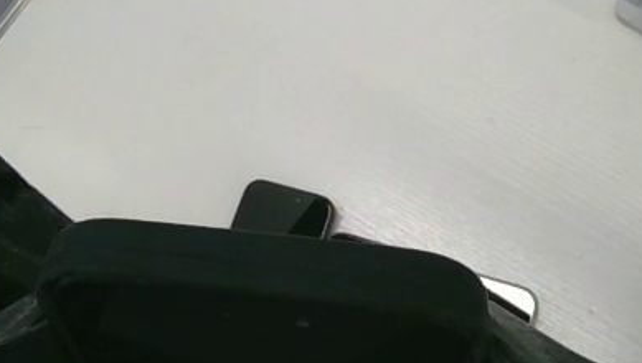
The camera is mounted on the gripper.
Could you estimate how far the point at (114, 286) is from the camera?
0.11 meters
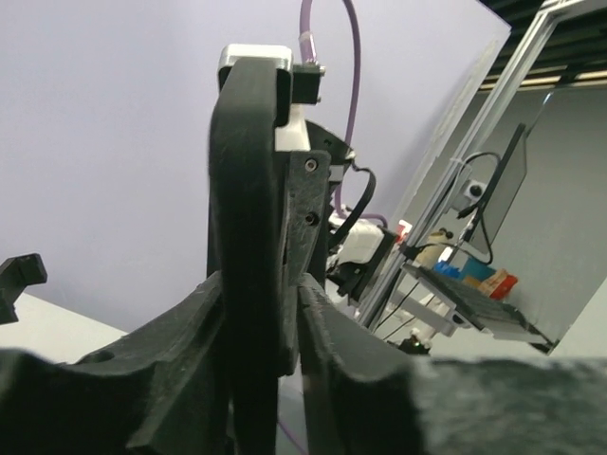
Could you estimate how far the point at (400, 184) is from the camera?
0.92 meters
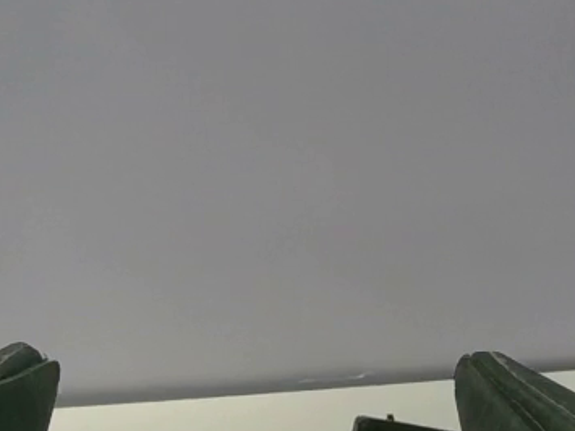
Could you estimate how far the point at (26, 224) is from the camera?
0.75 meters
